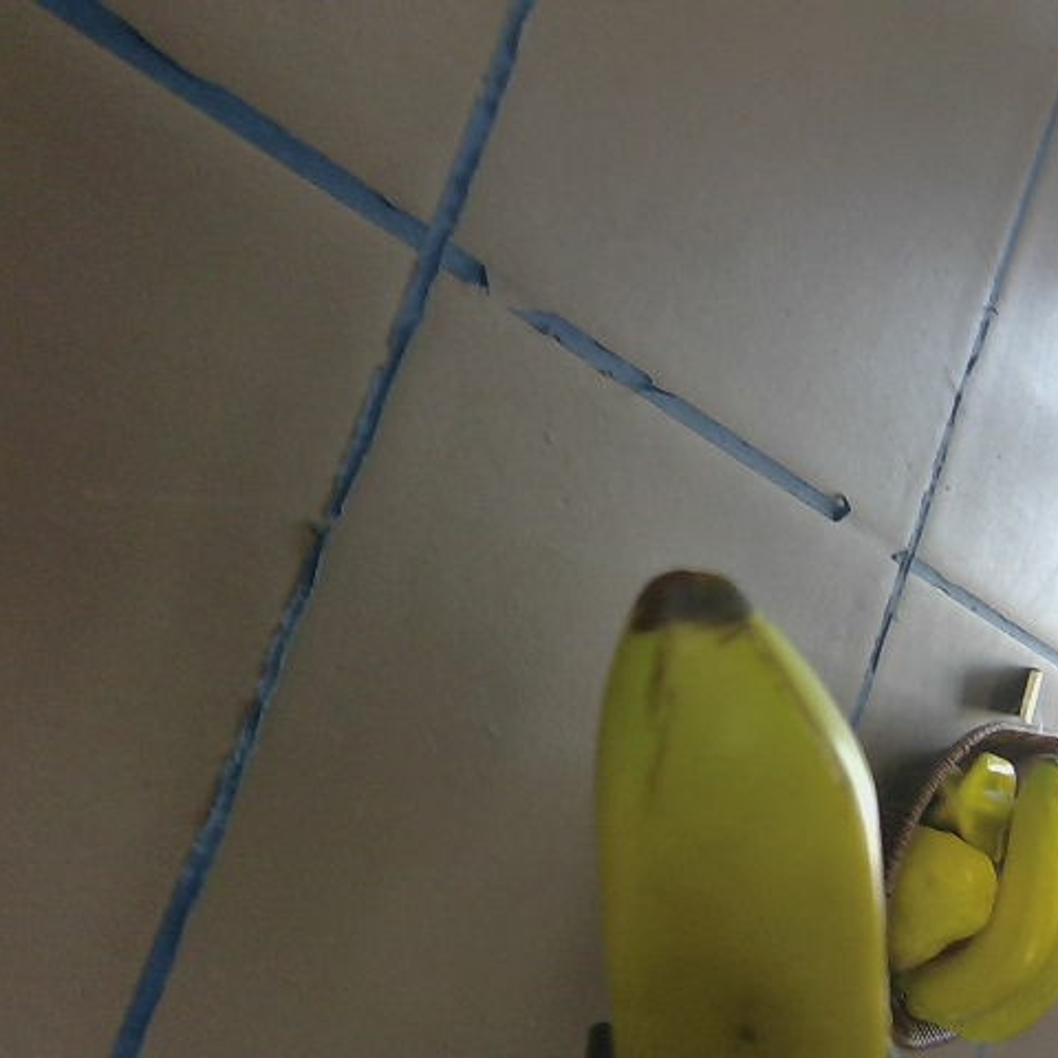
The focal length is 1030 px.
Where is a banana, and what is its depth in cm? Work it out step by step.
Position in the image: (688, 743)
Edges: (597, 825), (876, 808)
Span in pixels = √((876 − 597)² + (825 − 808)²) = 280 px
True span ≈ 6.1 cm
Distance from the camera = focal length × true span / span in pixels = 1030 × 6.1 / 280 = 22.4 cm
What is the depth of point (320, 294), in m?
0.34
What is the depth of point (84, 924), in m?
0.32
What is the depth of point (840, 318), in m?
0.56
